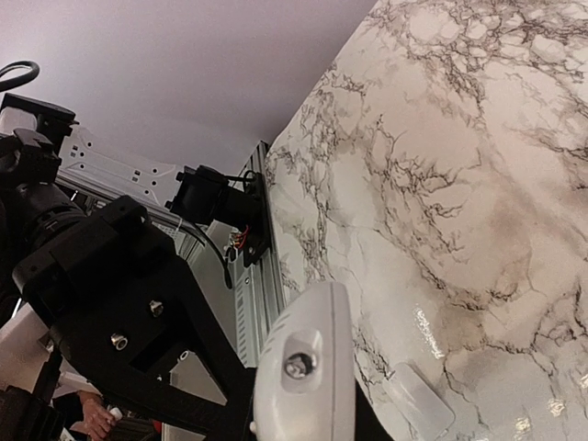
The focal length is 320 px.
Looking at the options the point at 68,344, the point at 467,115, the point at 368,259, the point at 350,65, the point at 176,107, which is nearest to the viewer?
the point at 68,344

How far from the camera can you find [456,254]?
200 mm

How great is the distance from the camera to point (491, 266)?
6.77 inches

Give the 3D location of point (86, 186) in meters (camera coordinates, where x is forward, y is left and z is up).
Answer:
(0.410, 0.300, 0.048)

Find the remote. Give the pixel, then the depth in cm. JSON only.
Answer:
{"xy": [303, 367], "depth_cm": 5.3}

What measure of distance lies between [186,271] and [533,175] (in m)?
0.21

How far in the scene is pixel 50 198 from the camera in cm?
15.3

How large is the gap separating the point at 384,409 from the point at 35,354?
0.22m

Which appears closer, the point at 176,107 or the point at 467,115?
the point at 467,115

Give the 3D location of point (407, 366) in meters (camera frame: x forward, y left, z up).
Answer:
(0.197, -0.086, -0.105)

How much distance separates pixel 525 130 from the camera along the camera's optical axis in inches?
6.86

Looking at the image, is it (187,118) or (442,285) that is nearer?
(442,285)

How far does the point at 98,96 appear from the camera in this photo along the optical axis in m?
0.57

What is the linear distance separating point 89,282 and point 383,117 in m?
0.33

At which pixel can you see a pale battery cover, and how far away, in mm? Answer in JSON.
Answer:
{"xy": [419, 401], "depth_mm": 176}

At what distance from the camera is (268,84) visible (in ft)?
2.00

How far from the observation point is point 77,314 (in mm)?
98

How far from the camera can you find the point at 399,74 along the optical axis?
1.090ft

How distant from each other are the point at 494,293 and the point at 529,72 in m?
0.17
